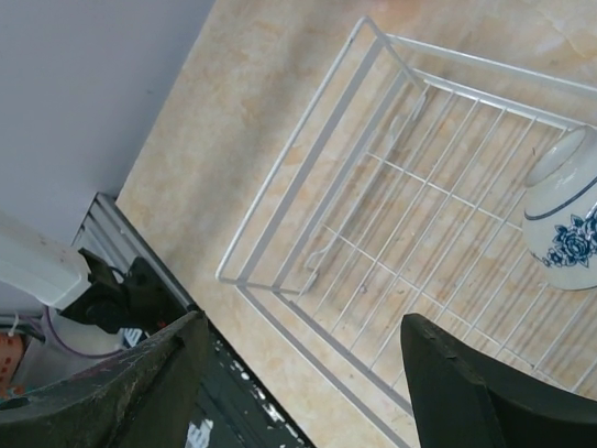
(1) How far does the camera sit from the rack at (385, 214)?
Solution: 45.4 cm
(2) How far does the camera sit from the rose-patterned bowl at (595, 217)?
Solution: 22.6 cm
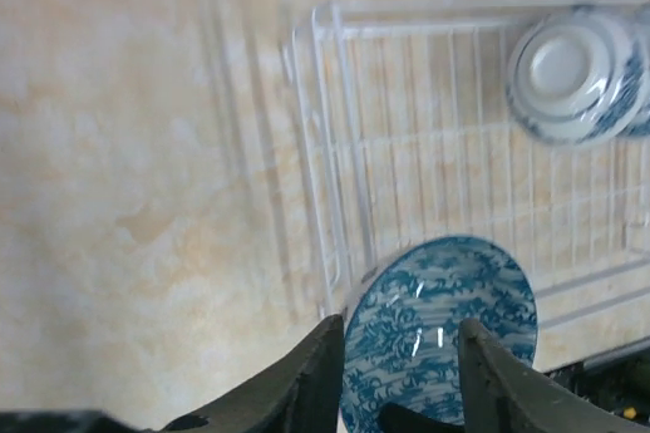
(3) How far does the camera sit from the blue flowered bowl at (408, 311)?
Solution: 25.2 cm
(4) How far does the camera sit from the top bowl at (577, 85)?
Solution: 36.4 cm
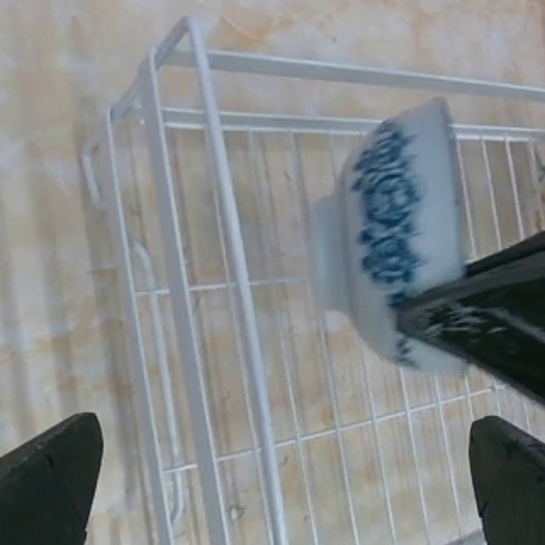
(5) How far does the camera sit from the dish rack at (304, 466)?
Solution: 40.1 cm
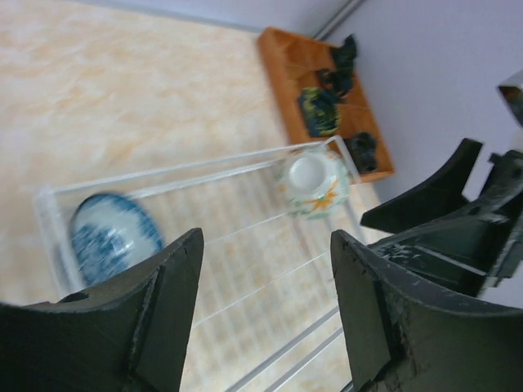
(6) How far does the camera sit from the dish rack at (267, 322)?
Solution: 47.9 cm
